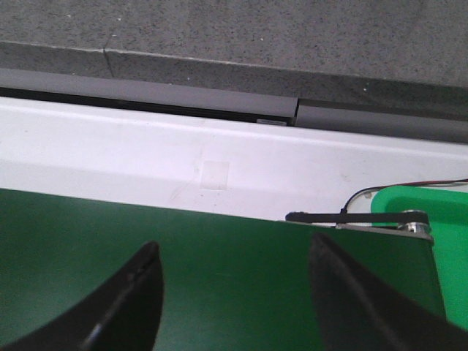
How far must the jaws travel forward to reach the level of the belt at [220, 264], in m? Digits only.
0.138

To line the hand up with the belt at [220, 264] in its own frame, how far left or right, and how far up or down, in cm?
1.3 left, then 9.8 down

